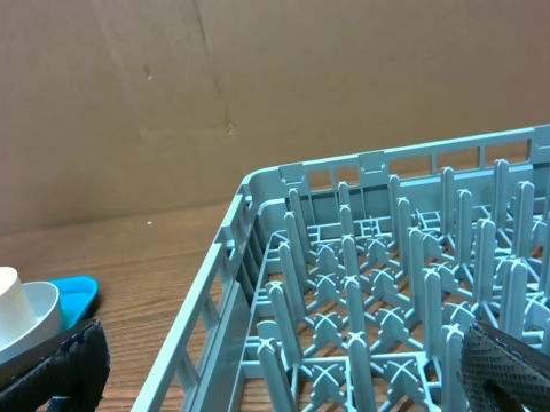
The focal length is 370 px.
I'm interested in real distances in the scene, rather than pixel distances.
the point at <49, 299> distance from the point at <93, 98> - 33.3 centimeters
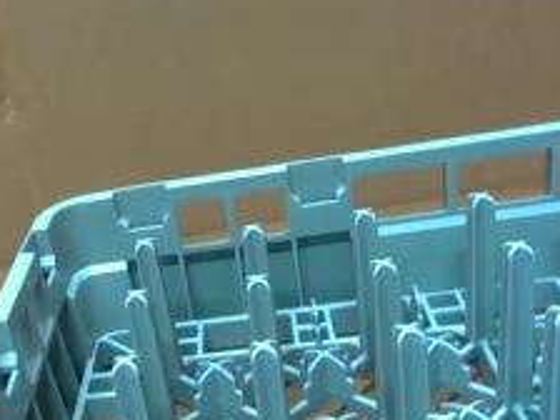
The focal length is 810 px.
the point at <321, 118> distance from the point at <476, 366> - 23.3 centimeters
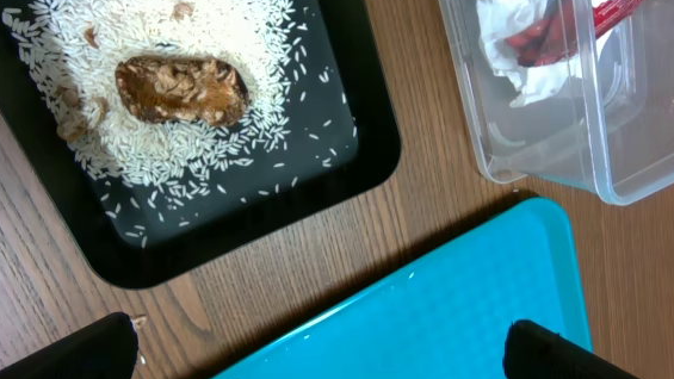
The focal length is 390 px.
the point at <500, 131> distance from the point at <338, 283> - 16.9 centimeters
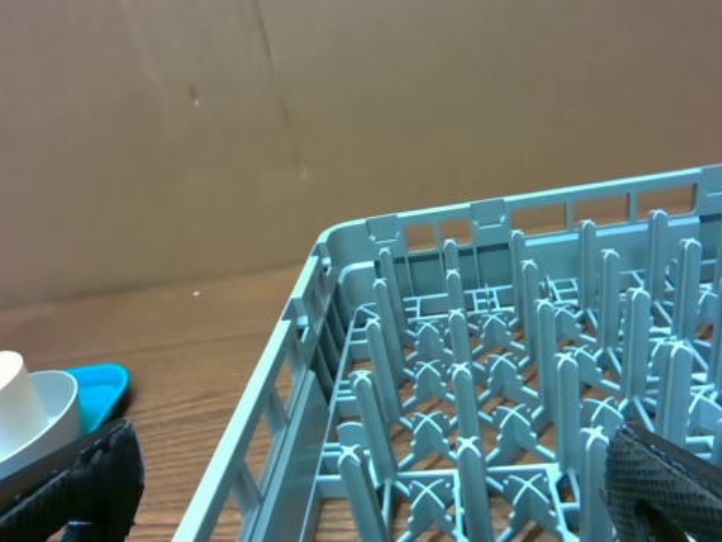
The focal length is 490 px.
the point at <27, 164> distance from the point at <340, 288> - 47.0 centimeters
